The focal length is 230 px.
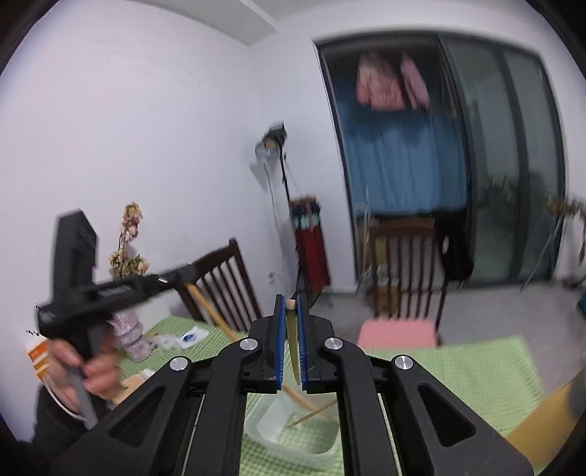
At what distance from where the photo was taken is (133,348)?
23.87 inches

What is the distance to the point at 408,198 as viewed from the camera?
8.605ft

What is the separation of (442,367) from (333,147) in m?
1.61

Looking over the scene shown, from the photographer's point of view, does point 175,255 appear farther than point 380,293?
No

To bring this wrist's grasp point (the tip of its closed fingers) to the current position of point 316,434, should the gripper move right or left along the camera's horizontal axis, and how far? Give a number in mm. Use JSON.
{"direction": "right", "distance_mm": 50}

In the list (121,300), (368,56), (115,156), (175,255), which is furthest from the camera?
(368,56)

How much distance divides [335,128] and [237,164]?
0.81m

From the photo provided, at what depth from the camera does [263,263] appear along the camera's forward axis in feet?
5.48

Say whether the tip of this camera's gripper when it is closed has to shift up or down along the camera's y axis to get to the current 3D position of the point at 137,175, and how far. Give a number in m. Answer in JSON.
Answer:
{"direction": "up", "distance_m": 0.326}

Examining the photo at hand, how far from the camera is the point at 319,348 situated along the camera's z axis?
7.9 centimetres

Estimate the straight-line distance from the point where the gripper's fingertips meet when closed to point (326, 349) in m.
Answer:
0.06

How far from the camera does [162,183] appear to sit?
91.4 cm

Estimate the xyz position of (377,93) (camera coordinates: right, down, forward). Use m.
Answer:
(0.875, -1.518, 1.806)

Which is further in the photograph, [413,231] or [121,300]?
[413,231]

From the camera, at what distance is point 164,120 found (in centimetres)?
88.3

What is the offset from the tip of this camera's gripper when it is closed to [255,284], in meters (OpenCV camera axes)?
(-0.252, 0.262, 1.444)

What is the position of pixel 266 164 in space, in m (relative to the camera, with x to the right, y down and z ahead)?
(-0.191, -0.603, 1.662)

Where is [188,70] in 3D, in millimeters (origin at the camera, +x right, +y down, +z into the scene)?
(-625, -1044, 961)

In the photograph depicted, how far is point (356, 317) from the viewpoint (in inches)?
68.23

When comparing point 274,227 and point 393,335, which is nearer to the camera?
point 393,335

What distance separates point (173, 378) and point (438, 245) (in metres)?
1.03

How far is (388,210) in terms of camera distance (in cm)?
278.5

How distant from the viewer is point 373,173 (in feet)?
8.88

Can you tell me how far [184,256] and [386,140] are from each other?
262.4cm

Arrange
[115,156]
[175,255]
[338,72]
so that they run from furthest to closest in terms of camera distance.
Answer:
[338,72] → [175,255] → [115,156]

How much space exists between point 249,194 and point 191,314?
970 millimetres

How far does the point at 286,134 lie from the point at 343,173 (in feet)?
1.76
